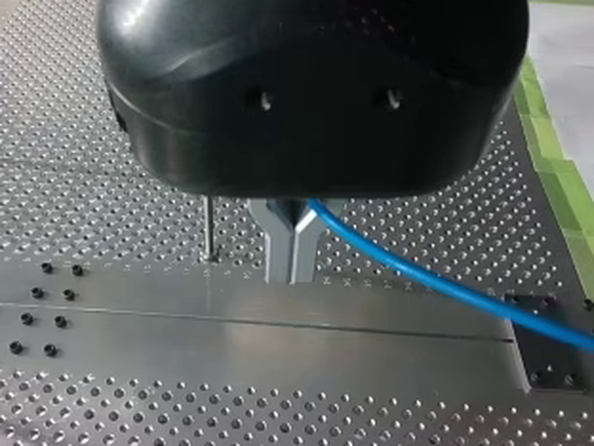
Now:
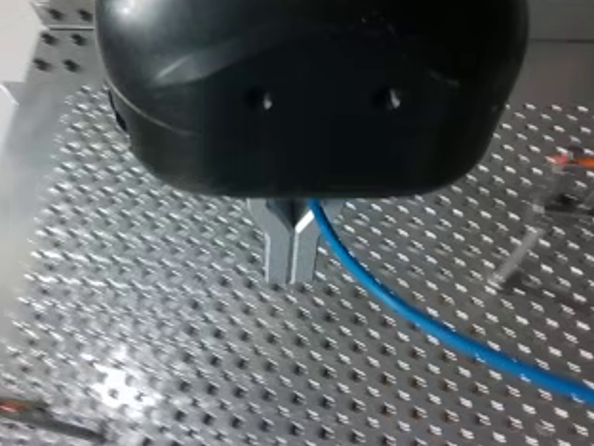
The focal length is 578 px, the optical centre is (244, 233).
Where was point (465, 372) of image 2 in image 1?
out of view
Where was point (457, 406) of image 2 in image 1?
out of view
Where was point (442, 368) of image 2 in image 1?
out of view
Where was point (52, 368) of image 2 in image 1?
out of view
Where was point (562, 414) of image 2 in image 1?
out of view
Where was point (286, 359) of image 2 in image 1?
out of view
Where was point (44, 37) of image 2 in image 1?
out of view
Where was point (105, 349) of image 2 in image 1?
out of view
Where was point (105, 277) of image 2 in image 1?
out of view
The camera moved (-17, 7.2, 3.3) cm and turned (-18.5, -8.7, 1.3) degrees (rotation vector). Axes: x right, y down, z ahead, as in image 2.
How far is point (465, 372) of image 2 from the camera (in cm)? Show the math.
In image 1: out of view, so can't triangulate
Depth by eye ≈ 39.7 cm
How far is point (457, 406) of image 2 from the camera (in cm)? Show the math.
In image 1: out of view, so can't triangulate
Depth by eye ≈ 38.8 cm
